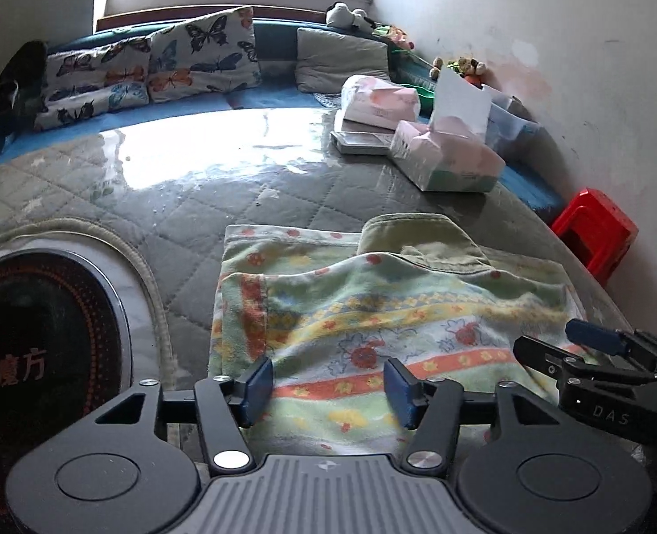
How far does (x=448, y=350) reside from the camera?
176 millimetres

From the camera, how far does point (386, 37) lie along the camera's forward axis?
70.75 inches

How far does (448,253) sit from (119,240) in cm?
26.5

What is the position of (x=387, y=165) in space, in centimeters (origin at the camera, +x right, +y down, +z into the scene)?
(7.2, -12.4, 38.7)

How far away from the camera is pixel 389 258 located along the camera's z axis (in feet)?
0.723

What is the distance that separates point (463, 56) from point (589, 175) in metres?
1.057

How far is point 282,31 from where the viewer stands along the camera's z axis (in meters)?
1.508

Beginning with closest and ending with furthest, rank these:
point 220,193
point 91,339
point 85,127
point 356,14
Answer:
point 91,339 → point 220,193 → point 85,127 → point 356,14

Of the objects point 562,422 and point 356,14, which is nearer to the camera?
point 562,422

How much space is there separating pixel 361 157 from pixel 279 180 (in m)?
0.122

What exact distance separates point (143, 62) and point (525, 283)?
1.742 meters

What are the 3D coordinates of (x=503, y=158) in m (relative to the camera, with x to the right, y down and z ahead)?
(0.849, -0.540, 1.400)

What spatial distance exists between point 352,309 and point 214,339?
0.081 m

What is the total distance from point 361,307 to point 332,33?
1946mm

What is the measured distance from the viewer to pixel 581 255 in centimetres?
105.6

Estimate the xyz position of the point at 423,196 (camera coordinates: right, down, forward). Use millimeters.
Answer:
(105, -78, 351)

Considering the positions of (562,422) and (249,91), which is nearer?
(562,422)

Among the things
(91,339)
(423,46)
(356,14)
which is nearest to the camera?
(91,339)

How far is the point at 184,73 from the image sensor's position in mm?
1313

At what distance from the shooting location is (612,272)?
1.064 metres

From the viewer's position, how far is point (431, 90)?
169.7 centimetres

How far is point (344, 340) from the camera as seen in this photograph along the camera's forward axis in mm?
176
